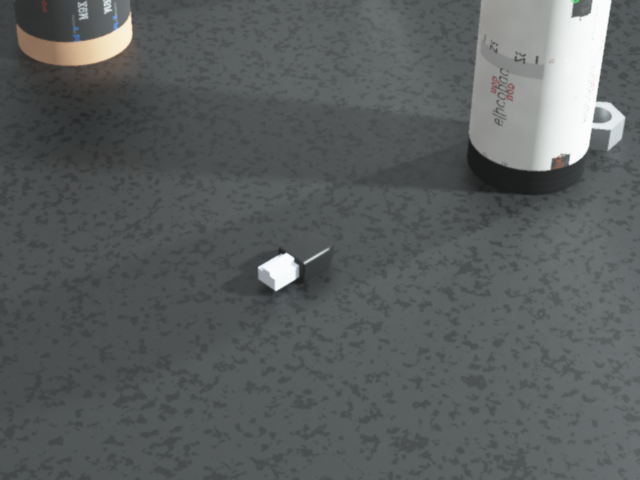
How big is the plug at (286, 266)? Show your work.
Real span ≈ 3.8 cm
Opposite edges: (262, 281), (330, 241)
Span in pixels = √((330 - 262)² + (281 - 241)²) = 79 px
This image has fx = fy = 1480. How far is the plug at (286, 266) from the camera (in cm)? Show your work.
Depth = focal length · real span / span in pixels = 1480 · 3.8 / 79 = 71.2 cm
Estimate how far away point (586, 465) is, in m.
0.591
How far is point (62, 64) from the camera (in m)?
0.825
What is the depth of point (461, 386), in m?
0.626
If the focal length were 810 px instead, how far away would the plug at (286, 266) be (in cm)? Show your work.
Depth = focal length · real span / span in pixels = 810 · 3.8 / 79 = 39.0 cm
